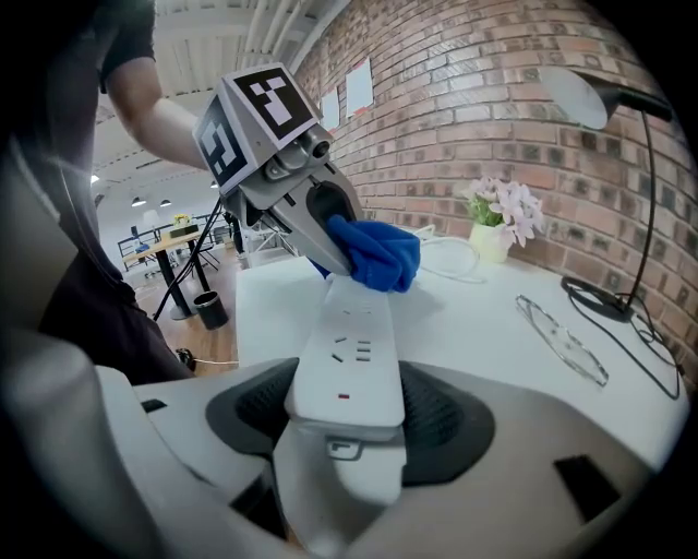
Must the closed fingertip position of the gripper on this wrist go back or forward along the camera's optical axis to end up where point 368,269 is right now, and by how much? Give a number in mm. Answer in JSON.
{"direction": "forward", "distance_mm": 49}

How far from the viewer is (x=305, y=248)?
14.9 cm

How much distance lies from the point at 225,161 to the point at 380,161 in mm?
746

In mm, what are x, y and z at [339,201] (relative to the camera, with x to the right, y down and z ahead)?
(-8, -82, 169)

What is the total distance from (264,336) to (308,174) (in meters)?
0.156

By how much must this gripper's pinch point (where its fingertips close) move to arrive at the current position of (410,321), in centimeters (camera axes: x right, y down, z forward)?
(7.1, -0.7, 5.2)

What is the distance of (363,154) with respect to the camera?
70.5 centimetres

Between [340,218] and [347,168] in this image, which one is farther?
[347,168]

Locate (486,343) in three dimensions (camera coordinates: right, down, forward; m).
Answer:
(0.131, 0.062, 0.120)

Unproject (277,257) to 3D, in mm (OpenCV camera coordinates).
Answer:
(-971, -276, 2173)

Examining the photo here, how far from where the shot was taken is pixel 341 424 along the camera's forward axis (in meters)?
0.056

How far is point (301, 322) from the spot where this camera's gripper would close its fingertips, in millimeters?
68

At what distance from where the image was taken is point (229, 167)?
3.30 inches

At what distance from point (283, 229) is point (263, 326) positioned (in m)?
0.098

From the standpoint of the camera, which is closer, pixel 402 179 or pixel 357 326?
pixel 357 326

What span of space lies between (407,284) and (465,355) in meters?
0.085

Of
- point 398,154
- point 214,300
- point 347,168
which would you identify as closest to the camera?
point 398,154

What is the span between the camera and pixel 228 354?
0.954m

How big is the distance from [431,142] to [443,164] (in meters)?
0.094

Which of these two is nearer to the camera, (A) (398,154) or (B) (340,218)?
(B) (340,218)

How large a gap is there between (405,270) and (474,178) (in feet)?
1.567

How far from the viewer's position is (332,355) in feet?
0.300

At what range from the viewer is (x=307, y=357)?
0.293 feet

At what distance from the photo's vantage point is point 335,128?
805 millimetres

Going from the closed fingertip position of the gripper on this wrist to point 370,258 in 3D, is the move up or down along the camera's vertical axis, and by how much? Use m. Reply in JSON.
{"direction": "up", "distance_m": 0.071}

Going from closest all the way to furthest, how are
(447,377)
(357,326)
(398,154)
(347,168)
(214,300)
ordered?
(447,377) → (357,326) → (398,154) → (347,168) → (214,300)

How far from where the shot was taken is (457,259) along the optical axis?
32.2cm
